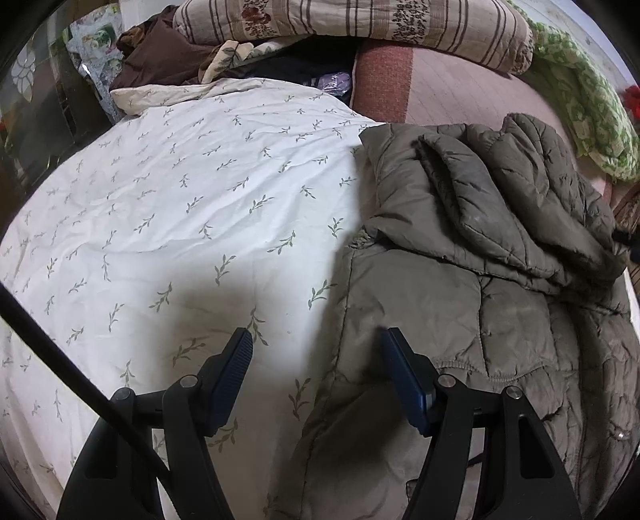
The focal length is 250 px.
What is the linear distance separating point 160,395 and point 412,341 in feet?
0.399

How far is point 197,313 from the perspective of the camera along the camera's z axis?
154 millimetres

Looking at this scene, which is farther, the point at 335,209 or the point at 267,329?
the point at 335,209

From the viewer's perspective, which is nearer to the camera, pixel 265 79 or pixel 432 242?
pixel 432 242

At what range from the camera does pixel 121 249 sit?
0.179 metres

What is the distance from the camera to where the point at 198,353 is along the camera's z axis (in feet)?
0.455

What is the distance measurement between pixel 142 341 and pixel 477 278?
24.8 cm

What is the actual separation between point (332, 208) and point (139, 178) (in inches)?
10.06

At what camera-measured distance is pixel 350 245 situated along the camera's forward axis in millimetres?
177

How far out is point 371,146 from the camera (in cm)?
24.8

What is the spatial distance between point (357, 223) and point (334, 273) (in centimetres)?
6.1

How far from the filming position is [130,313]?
0.146 metres

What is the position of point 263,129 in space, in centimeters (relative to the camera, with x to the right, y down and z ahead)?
(-7.7, -19.5, 30.2)

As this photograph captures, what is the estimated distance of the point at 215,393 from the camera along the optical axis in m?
0.070

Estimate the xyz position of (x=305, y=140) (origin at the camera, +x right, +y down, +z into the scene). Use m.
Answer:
(-0.017, -0.166, 0.292)

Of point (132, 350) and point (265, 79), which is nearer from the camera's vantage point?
point (132, 350)

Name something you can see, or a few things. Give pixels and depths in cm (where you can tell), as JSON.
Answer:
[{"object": "striped pillow", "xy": [361, 20]}, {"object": "sleeve", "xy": [479, 199], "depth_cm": 14.1}, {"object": "black cable", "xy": [59, 359]}, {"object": "pink cushion", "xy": [460, 92], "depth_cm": 31.2}, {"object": "white leaf-print bed sheet", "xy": [191, 199], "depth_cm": 22.0}, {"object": "olive quilted jacket", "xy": [460, 304], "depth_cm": 14.1}]

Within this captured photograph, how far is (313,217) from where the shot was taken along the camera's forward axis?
21.5cm
